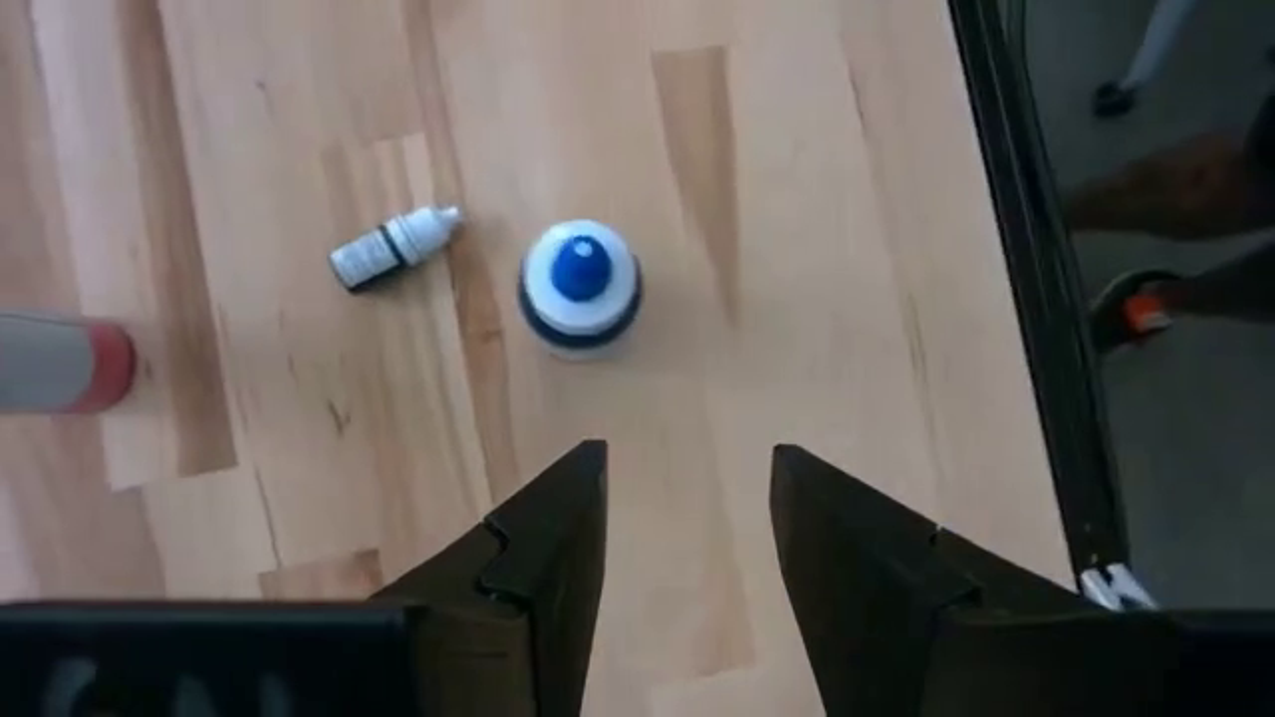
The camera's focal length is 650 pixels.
I'm curious how long the small bottle at (413,236) is. Answer: It measures roughly 5 cm.
need width of the small bottle at (413,236) Answer: About 2 cm across.
